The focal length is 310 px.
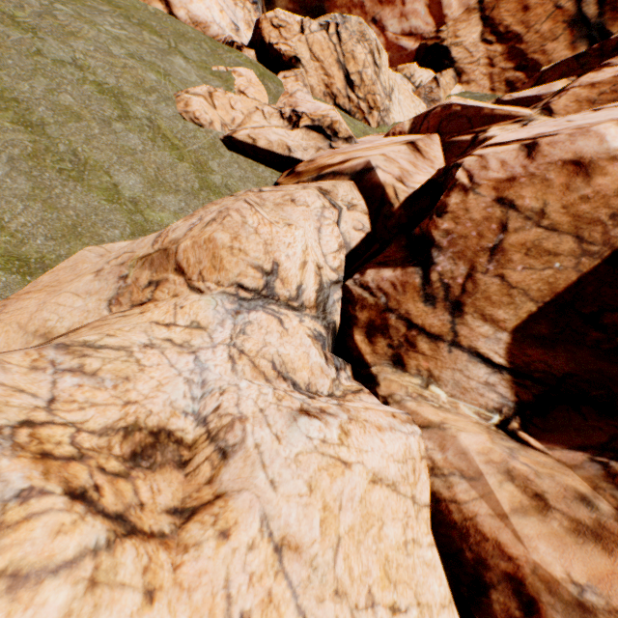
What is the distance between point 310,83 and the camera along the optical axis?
1744cm

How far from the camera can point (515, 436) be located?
4980mm

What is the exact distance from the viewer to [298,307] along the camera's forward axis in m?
6.54

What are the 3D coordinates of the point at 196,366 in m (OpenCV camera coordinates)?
(-1.68, 0.86, 4.62)

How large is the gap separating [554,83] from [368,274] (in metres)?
11.9

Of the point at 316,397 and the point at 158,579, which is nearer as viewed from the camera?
the point at 158,579

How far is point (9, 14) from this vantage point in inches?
440

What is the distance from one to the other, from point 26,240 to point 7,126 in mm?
3964

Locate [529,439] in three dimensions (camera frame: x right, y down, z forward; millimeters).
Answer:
(3556, 2109, 4980)

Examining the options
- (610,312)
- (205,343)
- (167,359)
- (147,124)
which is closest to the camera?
(167,359)

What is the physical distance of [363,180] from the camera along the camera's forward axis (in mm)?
9758

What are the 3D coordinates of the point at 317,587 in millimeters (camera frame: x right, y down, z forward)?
(83, 2802, 3107)

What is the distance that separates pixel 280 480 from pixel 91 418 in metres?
2.17

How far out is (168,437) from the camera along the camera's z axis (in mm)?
3748

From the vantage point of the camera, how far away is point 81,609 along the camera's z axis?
74.6 inches

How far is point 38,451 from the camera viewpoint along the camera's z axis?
2.43 metres

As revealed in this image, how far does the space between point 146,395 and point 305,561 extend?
8.49ft

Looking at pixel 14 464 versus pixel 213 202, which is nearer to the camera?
pixel 14 464

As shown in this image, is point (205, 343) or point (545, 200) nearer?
point (205, 343)

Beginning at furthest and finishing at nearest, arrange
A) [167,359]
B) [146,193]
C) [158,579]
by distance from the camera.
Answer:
[146,193], [167,359], [158,579]

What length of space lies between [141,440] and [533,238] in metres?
7.10

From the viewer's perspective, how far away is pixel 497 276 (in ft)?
19.5

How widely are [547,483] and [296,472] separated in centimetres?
338
